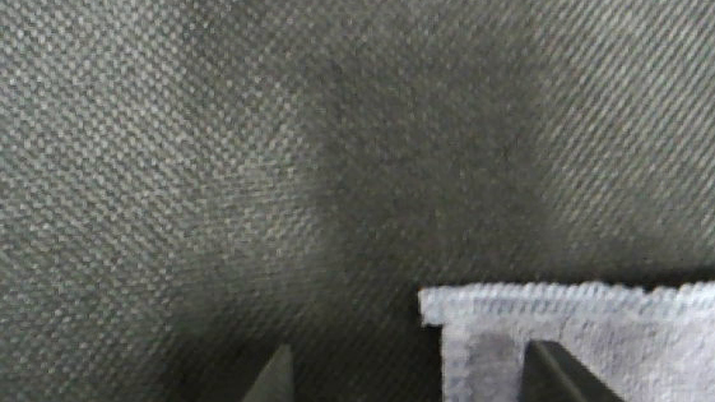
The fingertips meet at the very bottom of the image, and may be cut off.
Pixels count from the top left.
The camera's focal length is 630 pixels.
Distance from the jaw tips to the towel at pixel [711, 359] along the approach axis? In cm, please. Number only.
0.9

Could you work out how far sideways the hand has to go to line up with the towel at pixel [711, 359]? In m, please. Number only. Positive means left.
-0.063

